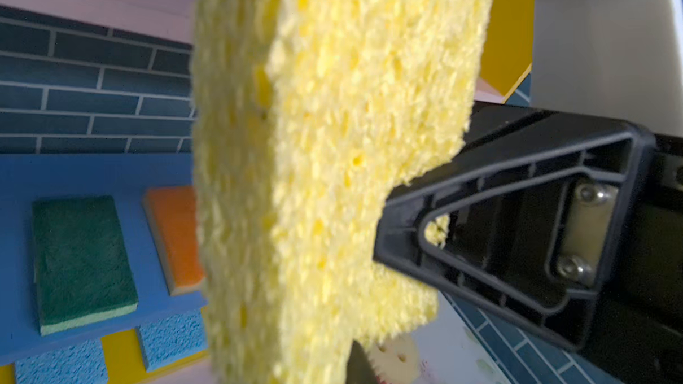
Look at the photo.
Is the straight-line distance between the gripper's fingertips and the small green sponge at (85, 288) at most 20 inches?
yes
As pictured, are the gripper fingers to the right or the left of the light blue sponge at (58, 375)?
right
